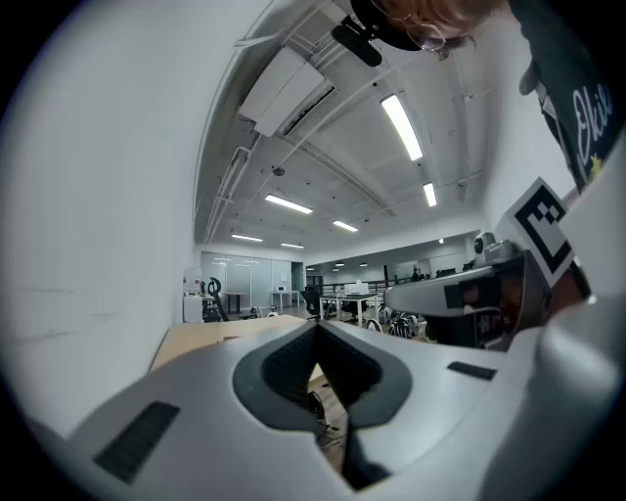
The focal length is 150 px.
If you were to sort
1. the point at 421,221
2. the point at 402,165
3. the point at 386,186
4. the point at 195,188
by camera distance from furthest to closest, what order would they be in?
1. the point at 421,221
2. the point at 386,186
3. the point at 402,165
4. the point at 195,188

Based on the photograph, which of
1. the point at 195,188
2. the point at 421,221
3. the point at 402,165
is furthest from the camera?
the point at 421,221

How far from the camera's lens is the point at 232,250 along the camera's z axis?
4883 millimetres

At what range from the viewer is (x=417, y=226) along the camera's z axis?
4.507 metres

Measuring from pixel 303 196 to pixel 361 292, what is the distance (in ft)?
9.513

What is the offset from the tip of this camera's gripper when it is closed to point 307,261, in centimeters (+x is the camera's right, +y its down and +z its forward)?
(-25.4, 35.2, 531.5)

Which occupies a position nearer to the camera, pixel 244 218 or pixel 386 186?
pixel 386 186

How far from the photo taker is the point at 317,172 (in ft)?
10.098

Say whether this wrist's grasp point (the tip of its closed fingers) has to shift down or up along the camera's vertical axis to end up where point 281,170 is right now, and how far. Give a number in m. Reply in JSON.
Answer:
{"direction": "up", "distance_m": 1.324}

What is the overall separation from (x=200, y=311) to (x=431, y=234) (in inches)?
249.65

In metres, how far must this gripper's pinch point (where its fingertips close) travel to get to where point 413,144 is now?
2.502

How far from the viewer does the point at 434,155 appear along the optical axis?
218.4 centimetres

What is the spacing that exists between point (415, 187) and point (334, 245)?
3355mm

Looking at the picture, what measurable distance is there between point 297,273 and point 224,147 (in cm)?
434.5

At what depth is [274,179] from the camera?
3.189 m

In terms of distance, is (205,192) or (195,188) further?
(205,192)

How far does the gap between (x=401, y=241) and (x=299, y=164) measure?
4.122 meters

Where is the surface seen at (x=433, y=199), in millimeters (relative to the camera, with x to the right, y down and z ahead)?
(2922, -1268, 2920)

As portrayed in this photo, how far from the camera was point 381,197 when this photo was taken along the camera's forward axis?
392.6 cm

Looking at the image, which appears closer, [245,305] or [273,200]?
[273,200]

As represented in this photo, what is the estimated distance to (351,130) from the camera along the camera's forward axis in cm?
200.9

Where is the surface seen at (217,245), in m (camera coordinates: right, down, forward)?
(-3.418, -0.203, 4.678)

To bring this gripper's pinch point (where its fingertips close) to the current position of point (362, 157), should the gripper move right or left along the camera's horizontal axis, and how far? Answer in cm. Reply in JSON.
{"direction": "right", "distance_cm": 95.5}

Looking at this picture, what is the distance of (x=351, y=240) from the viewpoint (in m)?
5.538

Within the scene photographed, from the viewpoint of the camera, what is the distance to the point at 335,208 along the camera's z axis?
15.509 ft

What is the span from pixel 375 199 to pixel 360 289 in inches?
102.53

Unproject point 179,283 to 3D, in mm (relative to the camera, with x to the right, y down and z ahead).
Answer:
(-1663, 401, 1425)
